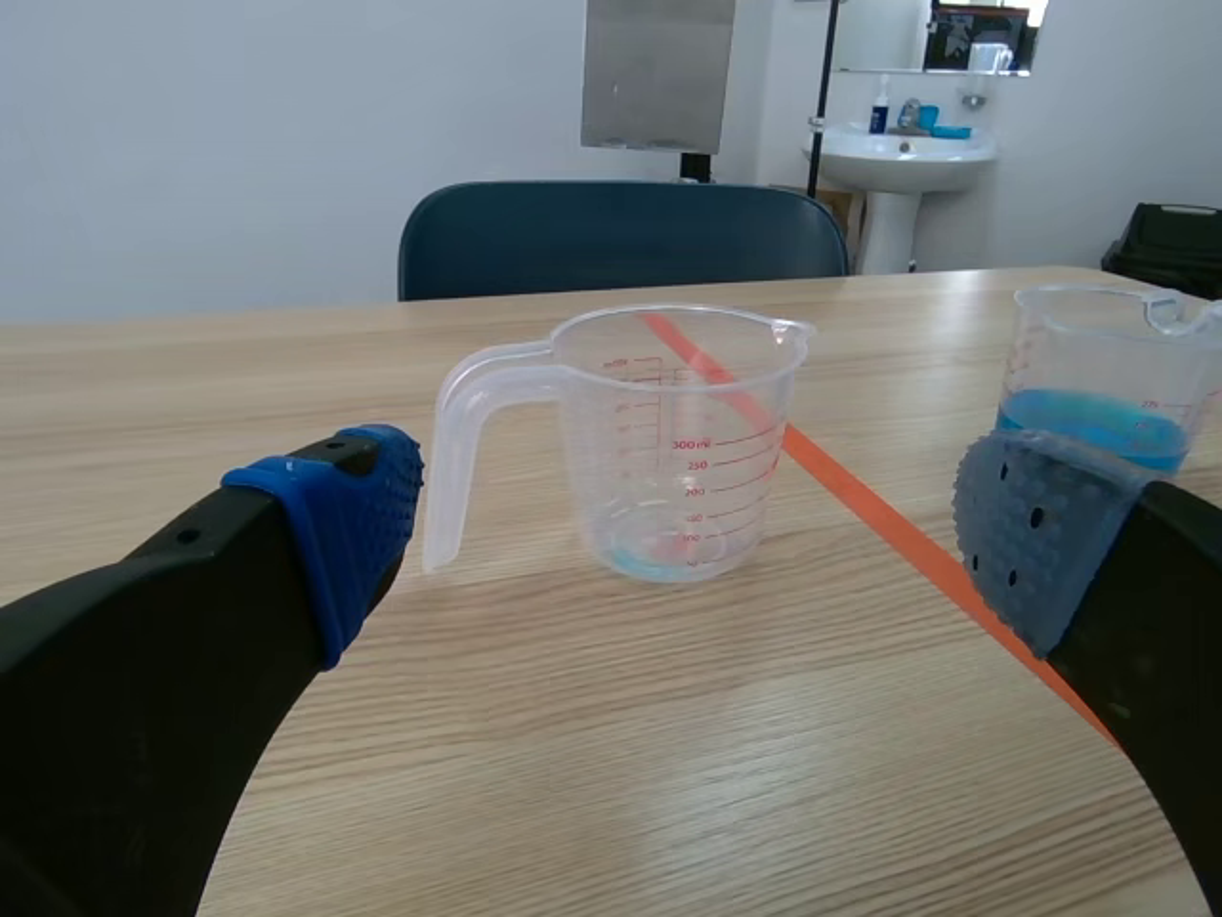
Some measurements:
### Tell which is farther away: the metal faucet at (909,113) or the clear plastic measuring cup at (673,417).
the metal faucet

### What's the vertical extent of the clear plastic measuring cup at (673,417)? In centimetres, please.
about 8.7 centimeters

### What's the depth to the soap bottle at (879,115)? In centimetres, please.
about 212.7 centimeters

